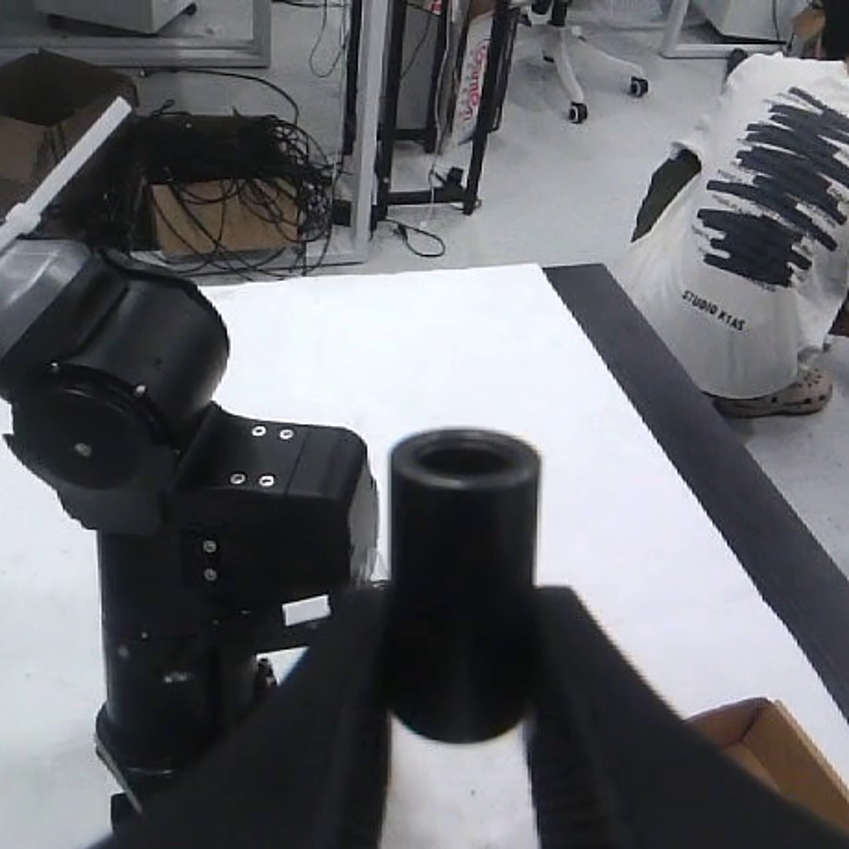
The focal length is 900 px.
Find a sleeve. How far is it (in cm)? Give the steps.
Position in the image: (464, 554)
Edge pixels: (455, 743), (466, 429)
Apparent size = sqrt((466 - 455)**2 + (743 - 429)**2) = 314 px
Real size ~ 3.7 cm
Depth = focal length * real size / apparent size = 900 * 3.7 / 314 = 10.6 cm
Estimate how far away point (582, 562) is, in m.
0.626
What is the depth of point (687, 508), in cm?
67.8
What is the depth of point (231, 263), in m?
2.000
